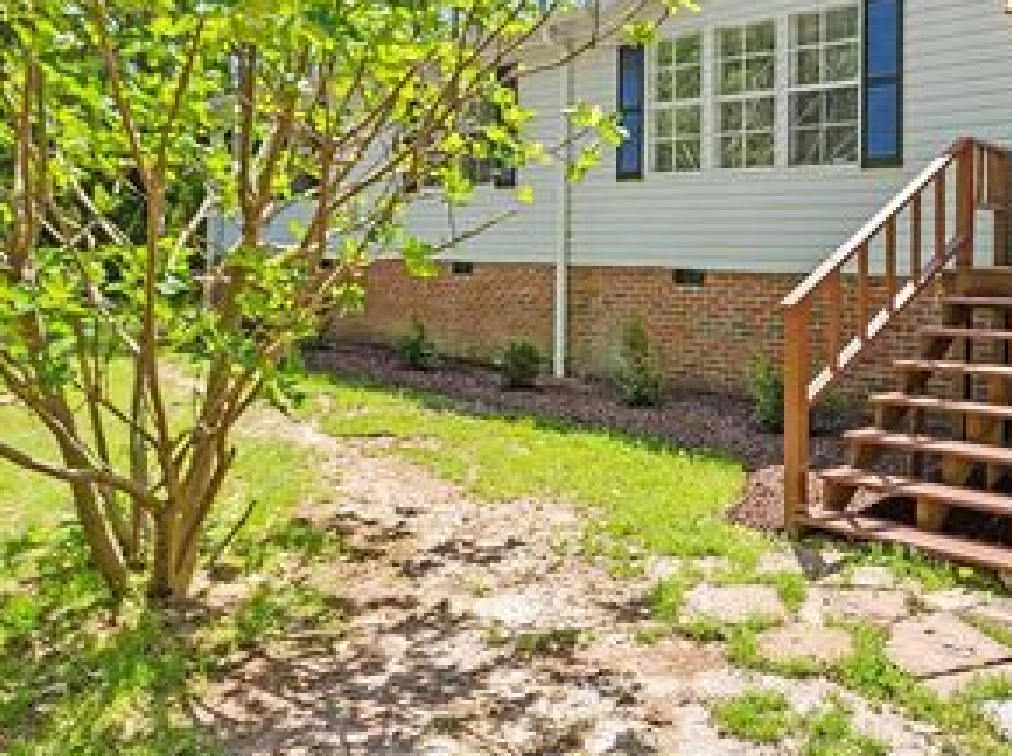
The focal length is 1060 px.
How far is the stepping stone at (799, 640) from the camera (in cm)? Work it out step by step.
Edges: (757, 639), (852, 645)
True size ≈ 32.7 cm
Size in the image = √((852 - 757)² + (645 - 639)²) = 95 px
Depth = focal length · true size / size in the image = 1060 · 32.7 / 95 = 364.9 cm
